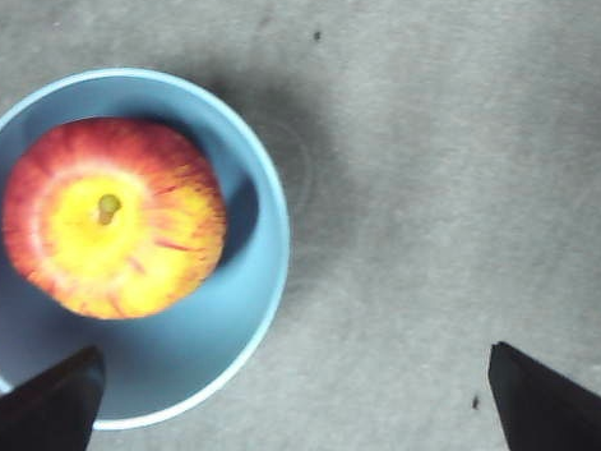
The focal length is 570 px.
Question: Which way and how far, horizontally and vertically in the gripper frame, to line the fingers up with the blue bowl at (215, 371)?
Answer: The in-plane displacement from the gripper axis to the blue bowl at (215, 371) amounts to 0.028 m to the left and 0.043 m down.

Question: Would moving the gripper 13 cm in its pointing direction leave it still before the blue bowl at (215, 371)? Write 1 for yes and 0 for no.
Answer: 0

